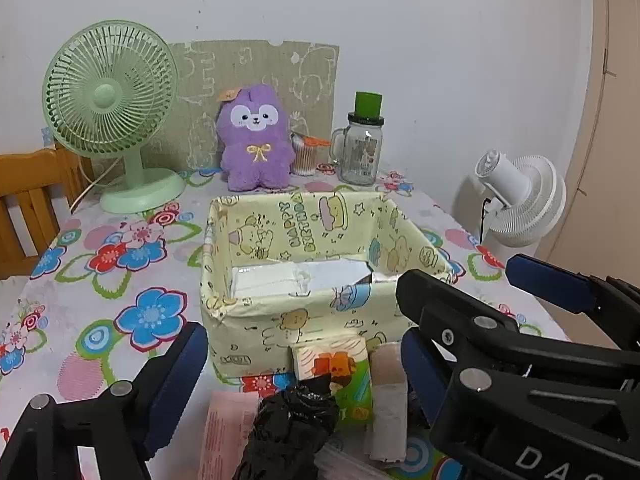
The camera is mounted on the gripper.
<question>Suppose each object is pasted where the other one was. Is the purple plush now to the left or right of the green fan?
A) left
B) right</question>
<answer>A</answer>
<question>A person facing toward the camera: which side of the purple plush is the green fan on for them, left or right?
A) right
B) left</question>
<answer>A</answer>
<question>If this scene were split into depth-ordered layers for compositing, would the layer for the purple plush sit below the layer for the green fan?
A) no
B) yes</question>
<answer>B</answer>
